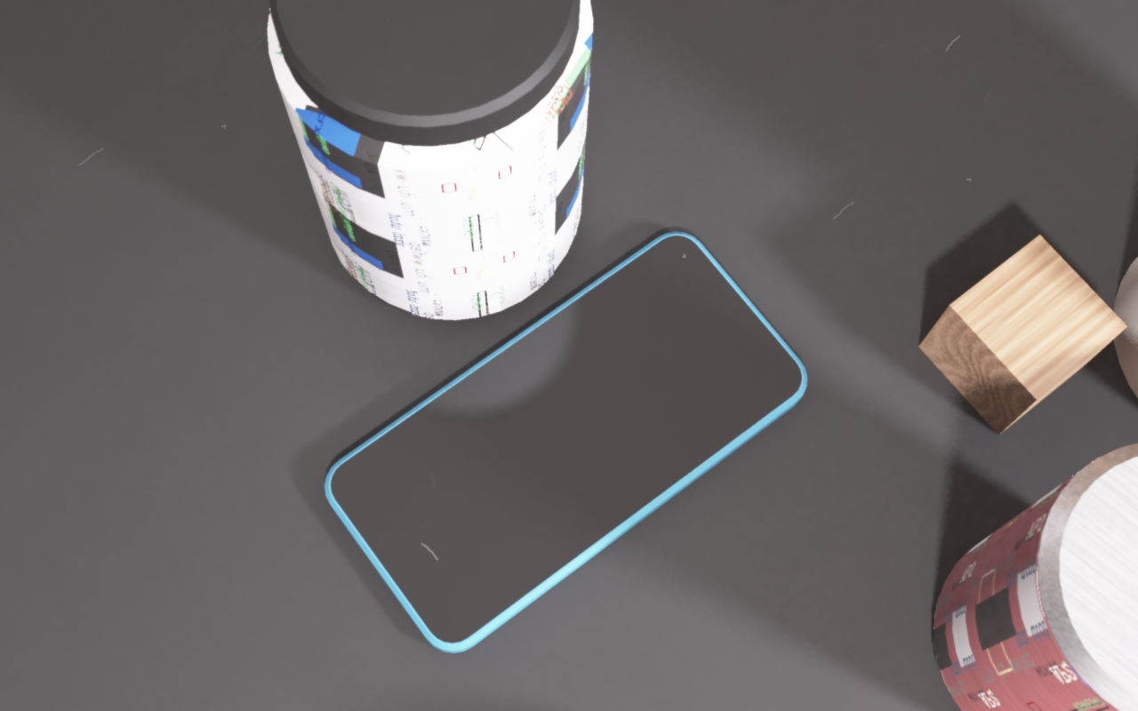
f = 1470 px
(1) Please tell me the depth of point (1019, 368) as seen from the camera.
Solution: 452mm
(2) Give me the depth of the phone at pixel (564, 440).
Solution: 474mm
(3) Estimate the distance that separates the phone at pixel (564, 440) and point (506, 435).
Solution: 19mm
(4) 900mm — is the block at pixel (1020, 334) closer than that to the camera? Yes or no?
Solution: yes
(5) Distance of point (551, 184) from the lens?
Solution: 426mm
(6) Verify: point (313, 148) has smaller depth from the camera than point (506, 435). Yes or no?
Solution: yes
